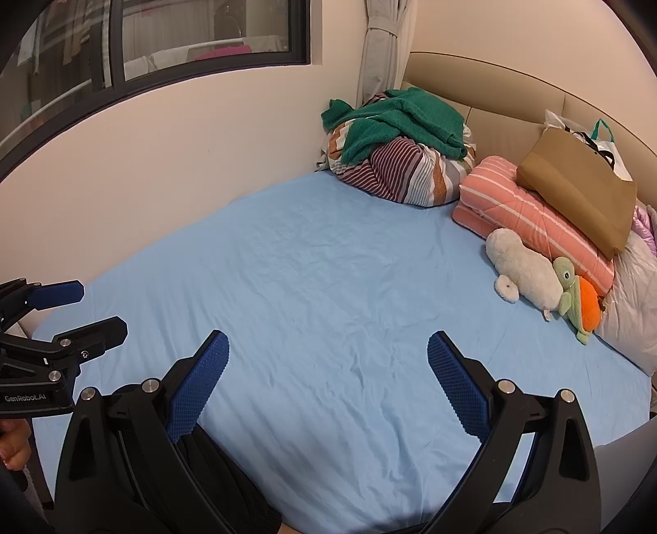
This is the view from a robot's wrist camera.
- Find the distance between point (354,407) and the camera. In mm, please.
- Approx. 368 mm
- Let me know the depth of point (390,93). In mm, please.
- Approx. 919 mm
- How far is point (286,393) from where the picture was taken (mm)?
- Approx. 387 mm
